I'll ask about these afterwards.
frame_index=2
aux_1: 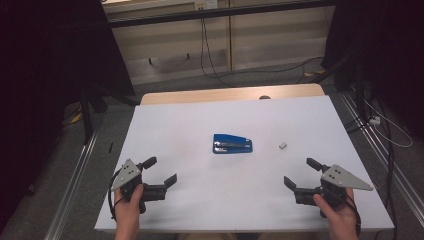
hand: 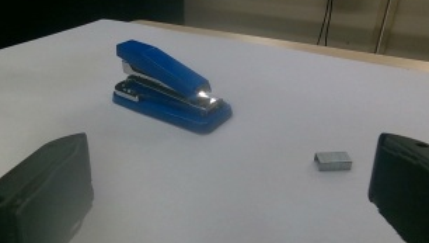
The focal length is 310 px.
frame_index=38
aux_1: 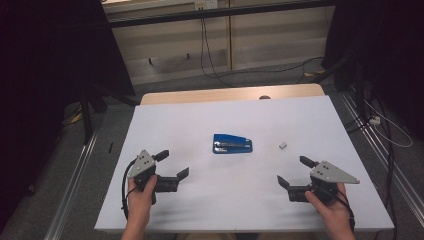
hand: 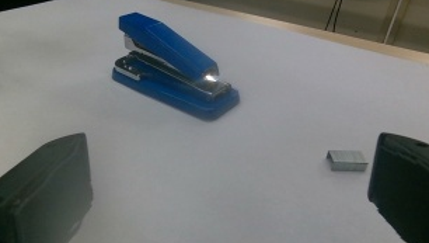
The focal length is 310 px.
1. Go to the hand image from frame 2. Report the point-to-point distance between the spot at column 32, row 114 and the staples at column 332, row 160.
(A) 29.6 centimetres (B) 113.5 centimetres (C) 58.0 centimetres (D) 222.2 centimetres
(A) 29.6 centimetres
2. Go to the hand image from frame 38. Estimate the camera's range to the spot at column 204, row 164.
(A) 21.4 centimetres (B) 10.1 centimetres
(A) 21.4 centimetres
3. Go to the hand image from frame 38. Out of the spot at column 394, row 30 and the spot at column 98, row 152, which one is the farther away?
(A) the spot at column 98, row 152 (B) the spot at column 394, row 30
(B) the spot at column 394, row 30
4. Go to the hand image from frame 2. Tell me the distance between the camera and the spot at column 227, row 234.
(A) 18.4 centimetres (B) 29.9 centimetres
(A) 18.4 centimetres
